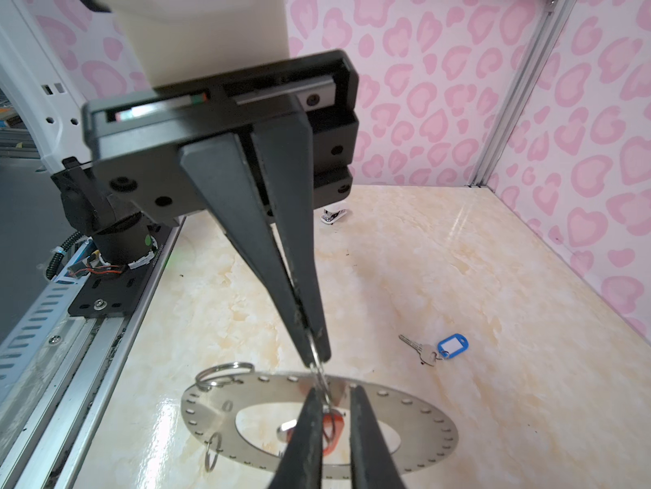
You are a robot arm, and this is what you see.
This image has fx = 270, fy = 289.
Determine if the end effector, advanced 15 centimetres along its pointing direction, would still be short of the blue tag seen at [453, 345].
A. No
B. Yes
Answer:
B.
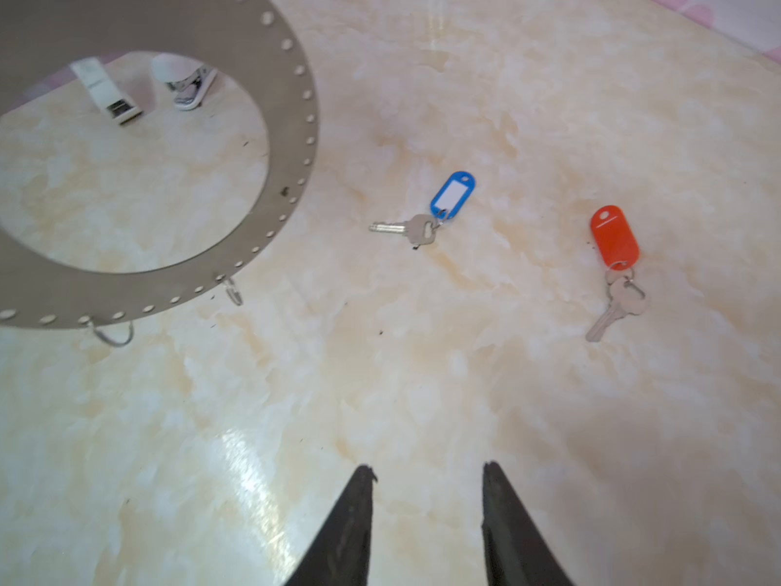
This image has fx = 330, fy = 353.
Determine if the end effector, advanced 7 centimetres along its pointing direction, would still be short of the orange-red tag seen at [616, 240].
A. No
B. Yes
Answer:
B.
